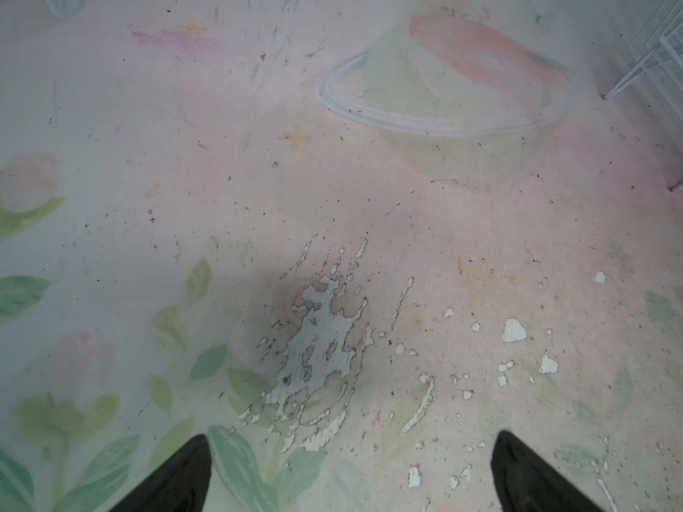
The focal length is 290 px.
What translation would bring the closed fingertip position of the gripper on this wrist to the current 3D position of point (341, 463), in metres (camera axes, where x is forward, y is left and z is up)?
(0.089, 0.002, -0.069)

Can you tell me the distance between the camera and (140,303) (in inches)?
7.82

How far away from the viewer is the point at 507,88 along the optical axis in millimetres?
299

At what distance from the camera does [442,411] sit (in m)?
0.195

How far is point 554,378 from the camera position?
8.32 inches

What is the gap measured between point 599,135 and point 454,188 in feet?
0.581

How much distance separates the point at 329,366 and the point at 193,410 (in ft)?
0.297

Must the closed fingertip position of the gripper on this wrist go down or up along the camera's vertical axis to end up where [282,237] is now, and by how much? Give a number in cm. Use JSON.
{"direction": "up", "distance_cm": 7.0}

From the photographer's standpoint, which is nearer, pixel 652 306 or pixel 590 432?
pixel 590 432

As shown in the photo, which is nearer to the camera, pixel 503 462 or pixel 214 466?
pixel 503 462

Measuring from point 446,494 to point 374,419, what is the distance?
0.215 feet

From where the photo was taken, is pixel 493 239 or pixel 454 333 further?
pixel 493 239

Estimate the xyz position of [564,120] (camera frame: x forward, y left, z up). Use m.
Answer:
(0.295, -0.226, 0.127)

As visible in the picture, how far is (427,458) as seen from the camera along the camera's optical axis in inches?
7.27

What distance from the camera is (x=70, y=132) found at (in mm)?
233

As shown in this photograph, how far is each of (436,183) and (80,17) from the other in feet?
1.087

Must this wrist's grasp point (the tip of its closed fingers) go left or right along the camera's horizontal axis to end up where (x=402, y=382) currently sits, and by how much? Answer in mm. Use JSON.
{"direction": "right", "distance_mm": 42}

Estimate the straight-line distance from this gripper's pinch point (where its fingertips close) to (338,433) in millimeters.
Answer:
109

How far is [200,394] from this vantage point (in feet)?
0.604

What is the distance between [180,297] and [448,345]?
19.7cm

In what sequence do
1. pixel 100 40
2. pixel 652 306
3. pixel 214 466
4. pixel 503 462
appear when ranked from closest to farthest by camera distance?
pixel 503 462 → pixel 214 466 → pixel 652 306 → pixel 100 40

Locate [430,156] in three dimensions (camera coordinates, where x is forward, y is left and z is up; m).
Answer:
(0.263, -0.080, 0.082)

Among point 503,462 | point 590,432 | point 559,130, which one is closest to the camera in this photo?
point 503,462

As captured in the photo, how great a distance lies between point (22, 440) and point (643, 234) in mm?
497

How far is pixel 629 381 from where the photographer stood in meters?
0.217

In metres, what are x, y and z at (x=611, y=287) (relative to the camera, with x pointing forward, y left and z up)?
(0.241, -0.235, -0.026)

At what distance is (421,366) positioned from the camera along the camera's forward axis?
0.204 metres
